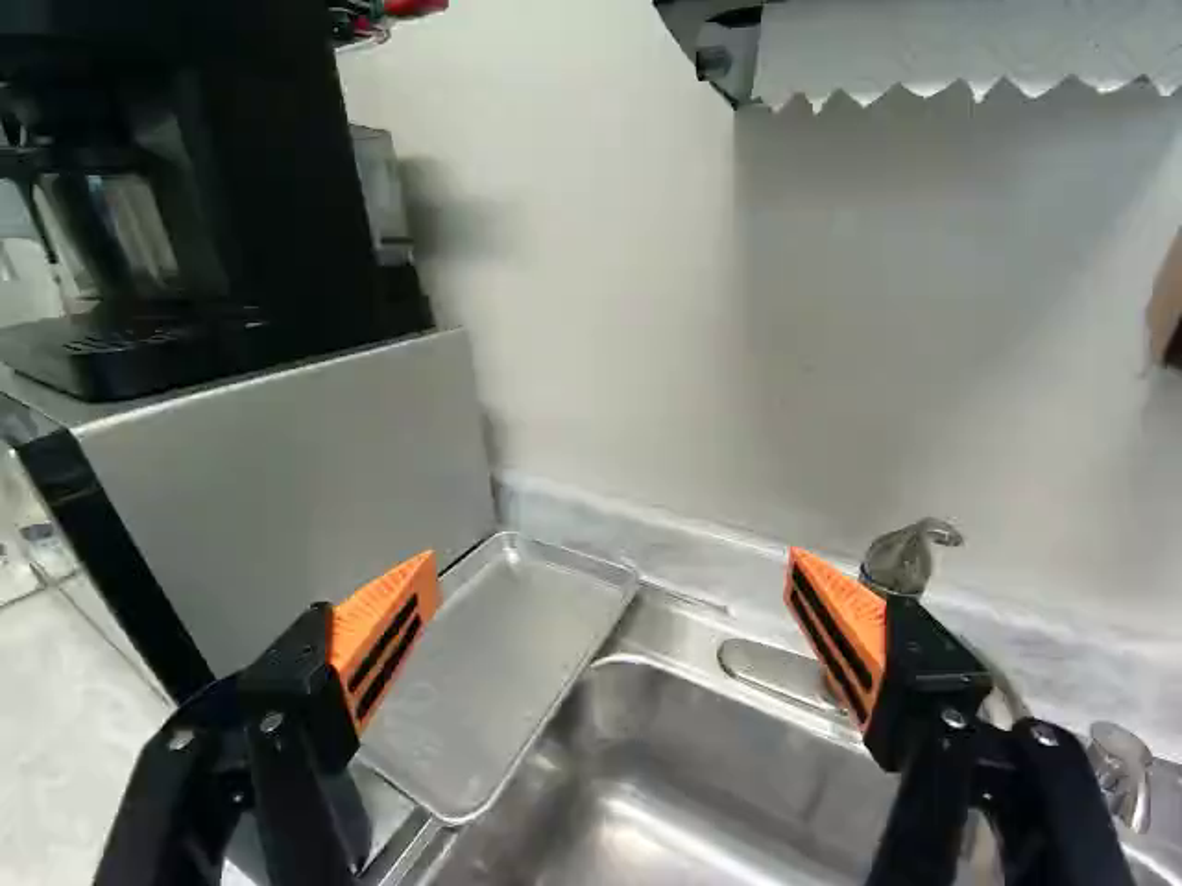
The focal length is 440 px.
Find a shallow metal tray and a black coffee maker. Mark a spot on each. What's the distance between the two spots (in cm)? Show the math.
Shallow metal tray: pixel (530, 608), depth ≈ 55.2 cm
Black coffee maker: pixel (178, 148), depth ≈ 30.4 cm
Gap in the image plane ≈ 46.4 cm
Depth gap = 55.2 - 30.4 = 24.8 cm
Straight-line distance = √(gap in the image plane² + depth gap²) = √(46.4² + 24.8²) = 52.6 cm
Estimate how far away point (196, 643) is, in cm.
33.1
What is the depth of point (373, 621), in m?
0.134
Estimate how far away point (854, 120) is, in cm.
34.1
